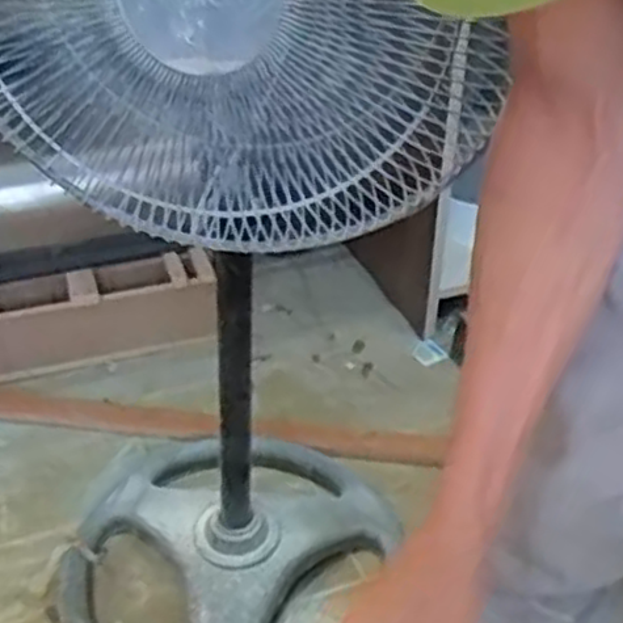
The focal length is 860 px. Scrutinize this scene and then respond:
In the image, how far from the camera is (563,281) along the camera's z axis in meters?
0.449

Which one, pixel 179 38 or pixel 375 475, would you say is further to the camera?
pixel 375 475

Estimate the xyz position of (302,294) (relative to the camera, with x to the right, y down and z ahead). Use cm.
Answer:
(-1.8, -3.4, 151.4)

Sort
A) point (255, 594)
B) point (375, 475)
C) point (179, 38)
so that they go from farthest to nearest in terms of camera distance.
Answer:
point (375, 475), point (255, 594), point (179, 38)

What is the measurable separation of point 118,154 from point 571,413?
0.381 meters

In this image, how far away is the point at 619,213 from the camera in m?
0.450

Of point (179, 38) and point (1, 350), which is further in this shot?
point (1, 350)

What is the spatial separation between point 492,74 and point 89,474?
2.752 ft

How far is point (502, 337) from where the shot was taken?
464 millimetres

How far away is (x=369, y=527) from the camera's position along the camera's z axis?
3.620 ft

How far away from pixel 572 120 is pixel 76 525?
890 millimetres

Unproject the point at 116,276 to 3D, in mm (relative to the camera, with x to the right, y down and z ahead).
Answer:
(-309, -59, 1345)

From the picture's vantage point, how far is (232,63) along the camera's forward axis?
1.642 feet

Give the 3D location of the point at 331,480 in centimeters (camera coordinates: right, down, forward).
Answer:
(2.5, 22.6, 120.3)

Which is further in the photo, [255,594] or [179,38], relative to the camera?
[255,594]

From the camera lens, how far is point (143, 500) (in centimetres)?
110.9

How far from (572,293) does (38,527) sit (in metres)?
0.858

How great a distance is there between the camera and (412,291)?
4.837 feet

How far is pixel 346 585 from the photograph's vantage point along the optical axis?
42.11 inches

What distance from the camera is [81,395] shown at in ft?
4.305

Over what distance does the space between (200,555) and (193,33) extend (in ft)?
2.197

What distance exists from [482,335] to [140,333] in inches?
37.74

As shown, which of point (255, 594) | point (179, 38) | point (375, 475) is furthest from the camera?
point (375, 475)
